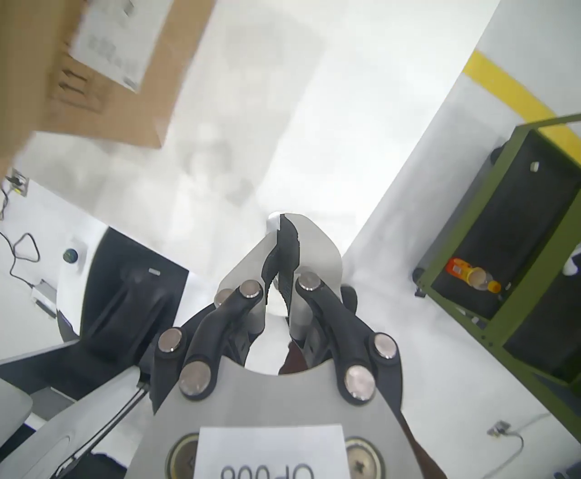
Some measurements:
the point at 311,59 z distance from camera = 25.3 centimeters
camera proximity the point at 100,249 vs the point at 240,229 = The point at 240,229
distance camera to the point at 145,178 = 30.3 centimeters
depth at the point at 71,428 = 35.8 centimeters
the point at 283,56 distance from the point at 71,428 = 72.8 centimeters
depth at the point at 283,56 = 25.5 centimeters
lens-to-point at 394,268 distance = 92.9 centimeters
